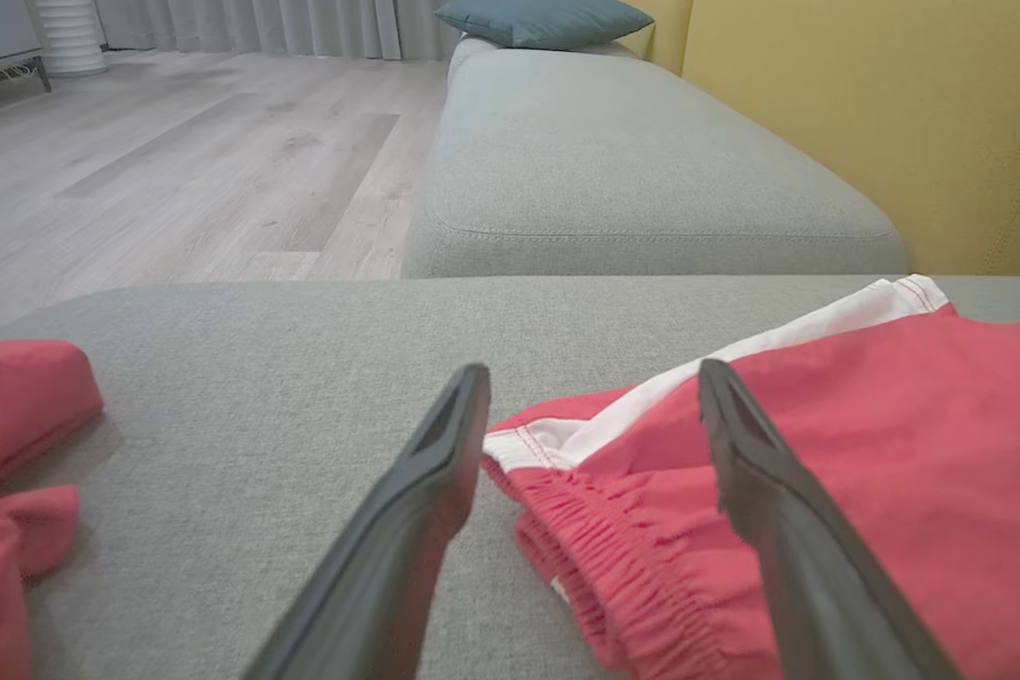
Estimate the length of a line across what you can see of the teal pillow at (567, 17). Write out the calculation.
Real span ≈ 63.3 cm
Edges: (438, 17), (649, 17)
Apparent span = 649 - 438 = 211 px
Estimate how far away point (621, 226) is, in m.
0.526
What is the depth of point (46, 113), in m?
1.816
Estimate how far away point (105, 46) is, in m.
2.884
